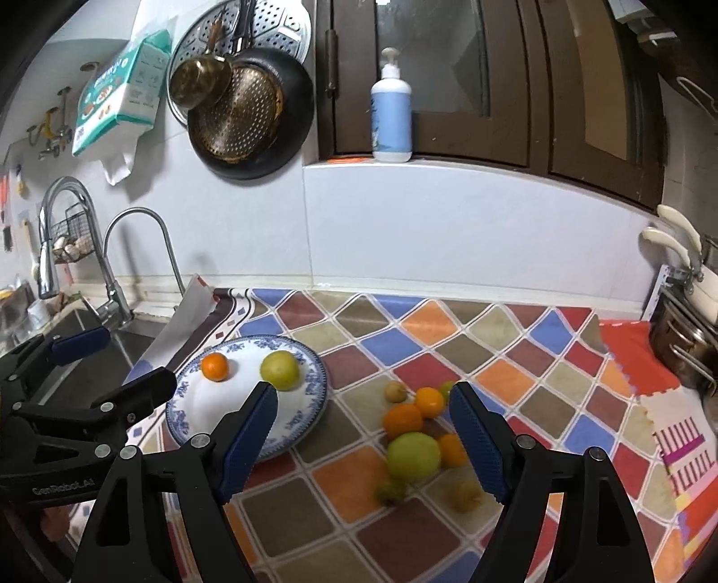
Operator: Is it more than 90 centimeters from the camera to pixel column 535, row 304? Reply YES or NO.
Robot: NO.
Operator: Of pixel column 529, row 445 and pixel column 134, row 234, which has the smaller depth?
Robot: Pixel column 529, row 445.
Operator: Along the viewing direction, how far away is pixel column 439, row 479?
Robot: About 22.4 centimeters.
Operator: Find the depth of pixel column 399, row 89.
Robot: About 29.8 centimeters.
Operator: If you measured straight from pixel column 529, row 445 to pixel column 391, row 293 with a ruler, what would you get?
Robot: About 38.5 centimeters.
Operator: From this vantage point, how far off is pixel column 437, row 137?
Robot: About 38.1 centimeters.
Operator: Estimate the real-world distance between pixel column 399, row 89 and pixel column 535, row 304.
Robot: About 40.8 centimeters.
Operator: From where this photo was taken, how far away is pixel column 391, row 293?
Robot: About 44.6 centimeters.
